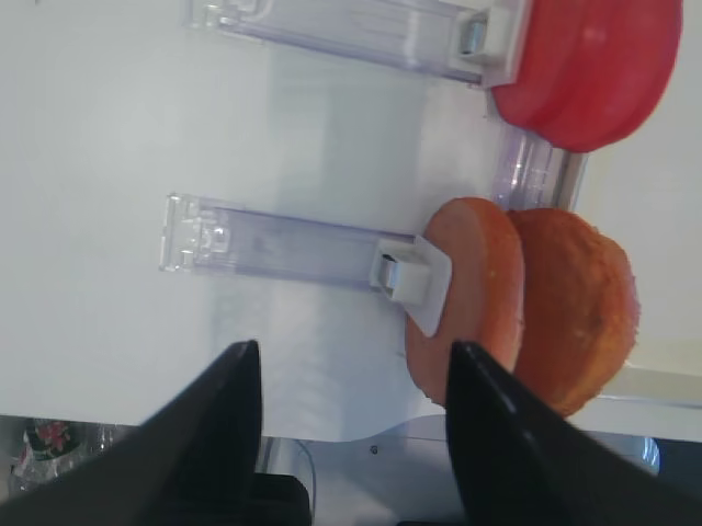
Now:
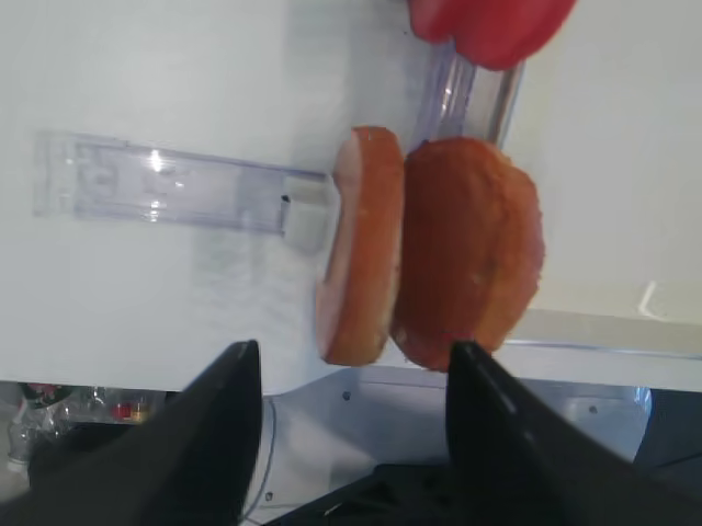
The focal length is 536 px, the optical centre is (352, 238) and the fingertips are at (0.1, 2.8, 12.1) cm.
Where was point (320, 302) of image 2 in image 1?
[430, 355]
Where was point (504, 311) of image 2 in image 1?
[607, 364]
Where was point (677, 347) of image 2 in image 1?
out of view
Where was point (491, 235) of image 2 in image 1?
[595, 296]
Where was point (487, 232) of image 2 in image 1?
[590, 293]
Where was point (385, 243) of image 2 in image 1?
[512, 300]
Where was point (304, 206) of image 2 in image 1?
[409, 265]
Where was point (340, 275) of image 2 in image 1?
[466, 328]
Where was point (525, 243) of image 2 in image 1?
[626, 303]
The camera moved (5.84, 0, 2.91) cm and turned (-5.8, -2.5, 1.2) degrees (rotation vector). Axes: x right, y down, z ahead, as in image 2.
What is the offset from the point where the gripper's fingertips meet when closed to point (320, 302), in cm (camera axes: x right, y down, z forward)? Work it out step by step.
In image 1: (430, 355)
Lens distortion: small
Corrected for the turn = (430, 355) rotated by (5.8, 2.5, -1.2) degrees = (454, 298)
Disparity in x = 454 − 320 = 134 px
Pixels from centre = 454 − 352 = 102 px
Depth = (focal length × move right − pixels from centre × move ahead) / disparity = (536 × 5.84 − 102 × 2.91) / 134 = (3130.24 − 296.82) / 134 = 2833.42 / 134 = 21.1 cm
Right of the camera = (x − centre x) × depth / focal length = (320 − 352) × 21.1 / 536 = -1.3 cm
Down from the camera = (y − centre y) × depth / focal length = (302 − 238) × 21.1 / 536 = 2.5 cm
From the fingertips = (right, down, depth) − fingertips = (-1.3, 2.5, 21.1) − (0.1, 2.8, 12.1) = (-1.4, -0.3, 9.0) cm
If I closed now, would that point be between the fingertips? no
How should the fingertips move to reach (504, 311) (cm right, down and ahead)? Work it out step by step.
In image 1: (607, 364)
Lens distortion: small
Corrected for the turn = (607, 364) rotated by (5.8, 2.5, -1.2) degrees = (633, 304)
Disparity in x = 633 − 504 = 129 px
Pixels from centre = 633 − 352 = 281 px
Depth = (focal length × move right − pixels from centre × move ahead) / disparity = (536 × 5.84 − 281 × 2.91) / 129 = (3130.24 − 817.71) / 129 = 2312.53 / 129 = 17.9 cm
Right of the camera = (x − centre x) × depth / focal length = (504 − 352) × 17.9 / 536 = 5.1 cm
Down from the camera = (y − centre y) × depth / focal length = (311 − 238) × 17.9 / 536 = 2.4 cm
From the fingertips = (right, down, depth) − fingertips = (5.1, 2.4, 17.9) − (0.1, 2.8, 12.1) = (5.0, -0.4, 5.8) cm
If I closed now, would that point be between the fingertips? no
